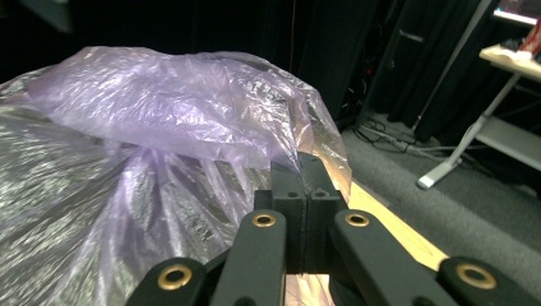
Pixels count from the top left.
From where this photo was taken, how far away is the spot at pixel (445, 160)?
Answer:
Close to 1725 mm.
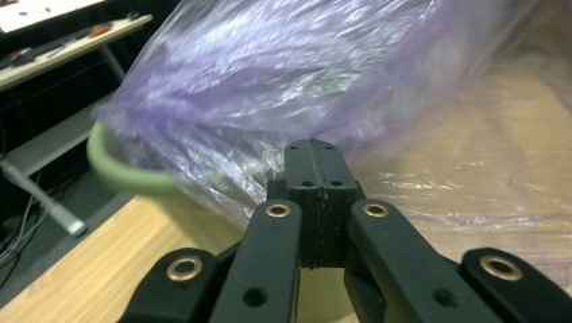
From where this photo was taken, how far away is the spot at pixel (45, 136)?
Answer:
Close to 1589 mm.
